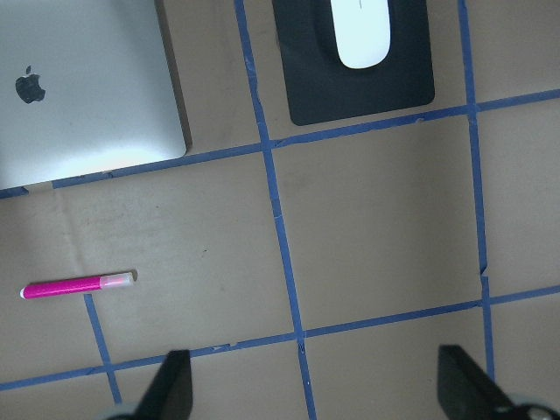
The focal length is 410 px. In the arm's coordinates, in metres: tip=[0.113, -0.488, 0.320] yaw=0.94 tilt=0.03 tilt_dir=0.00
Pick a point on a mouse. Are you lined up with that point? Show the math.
Mouse: at (360, 21)
Going straight down, the gripper lands at: (287, 221)
Gap right in the image ≈ 0.081 m
Gap up in the image ≈ 0.219 m
Image right, in the arm's axes = (cos(yaw), sin(yaw)) = (cos(0.94), sin(0.94)) = (0.590, 0.808)
Image up, in the arm's axes = (-sin(yaw), cos(yaw)) = (-0.808, 0.590)
Move = gap right × image right + gap up × image up = 0.081 × (0.590, 0.808) + 0.219 × (-0.808, 0.590) = (-0.129, 0.195) m
New position = tip + move = (0.113, -0.488) + (-0.129, 0.195) = (-0.016, -0.293) m
Distance to move = √((-0.129)² + 0.195²) = 0.234 m
Lined up (within 0.02 m)? 0.234 ≥ 0.02, so no
